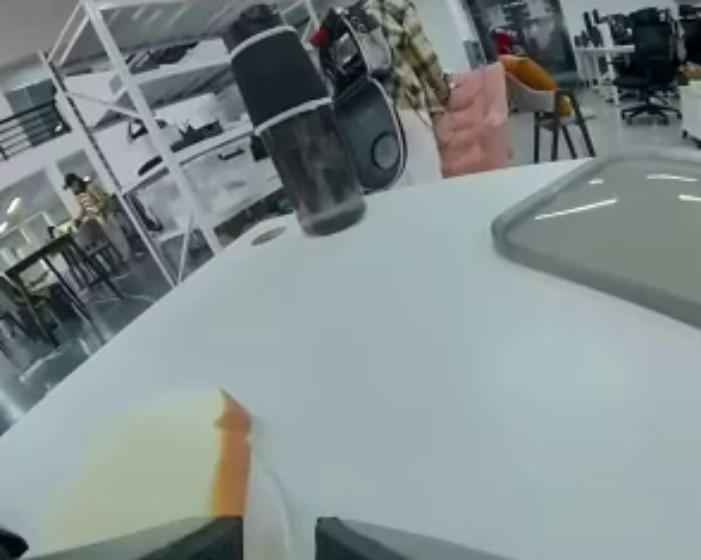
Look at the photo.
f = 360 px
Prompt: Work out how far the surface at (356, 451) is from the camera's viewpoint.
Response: The camera is 151 mm from the surface at (356, 451).

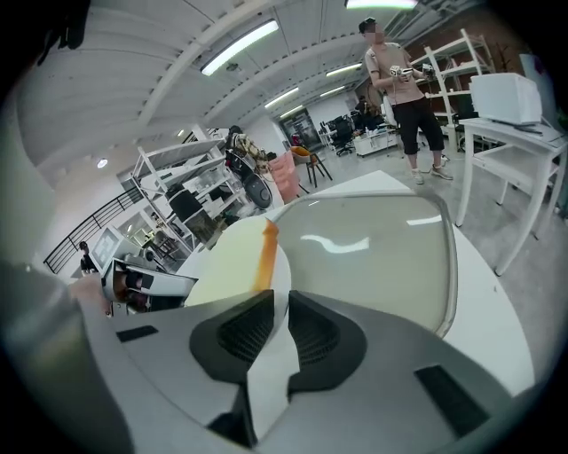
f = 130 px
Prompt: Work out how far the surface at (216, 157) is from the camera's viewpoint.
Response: The camera is 3064 mm from the surface at (216, 157).

